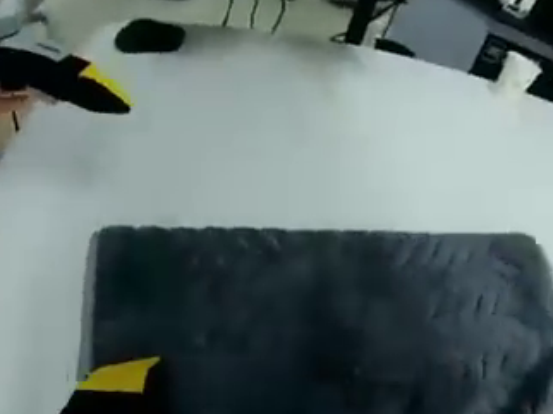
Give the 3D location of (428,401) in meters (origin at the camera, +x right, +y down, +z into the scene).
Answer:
(0.077, 0.108, 0.165)

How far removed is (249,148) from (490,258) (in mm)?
224

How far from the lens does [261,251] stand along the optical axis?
9.05 inches

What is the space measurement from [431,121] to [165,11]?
9.962 ft

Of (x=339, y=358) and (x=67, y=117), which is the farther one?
(x=67, y=117)

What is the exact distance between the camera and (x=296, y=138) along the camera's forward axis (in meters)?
0.343

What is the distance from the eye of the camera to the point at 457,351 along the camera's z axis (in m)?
0.192

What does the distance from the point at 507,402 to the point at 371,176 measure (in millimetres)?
222

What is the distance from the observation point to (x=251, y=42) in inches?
19.57

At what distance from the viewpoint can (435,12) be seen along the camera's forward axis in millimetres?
1961

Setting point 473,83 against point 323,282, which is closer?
point 323,282

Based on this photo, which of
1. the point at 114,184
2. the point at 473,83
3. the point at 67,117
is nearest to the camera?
the point at 114,184

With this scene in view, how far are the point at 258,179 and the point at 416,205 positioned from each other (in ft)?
0.458

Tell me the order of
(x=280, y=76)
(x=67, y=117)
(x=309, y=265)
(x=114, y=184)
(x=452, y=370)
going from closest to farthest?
(x=452, y=370) < (x=309, y=265) < (x=114, y=184) < (x=67, y=117) < (x=280, y=76)

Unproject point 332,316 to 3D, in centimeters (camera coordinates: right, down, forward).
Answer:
(3.1, 6.4, 20.2)

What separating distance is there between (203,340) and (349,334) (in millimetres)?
82

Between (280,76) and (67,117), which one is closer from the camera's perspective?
(67,117)

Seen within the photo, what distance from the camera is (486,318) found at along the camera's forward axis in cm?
21.0

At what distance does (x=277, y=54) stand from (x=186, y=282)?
1.241ft

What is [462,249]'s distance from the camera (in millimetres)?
257

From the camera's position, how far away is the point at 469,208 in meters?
0.311

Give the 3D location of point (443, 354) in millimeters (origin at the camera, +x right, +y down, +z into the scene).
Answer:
(97, 91, 189)

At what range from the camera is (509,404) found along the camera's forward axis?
161 millimetres
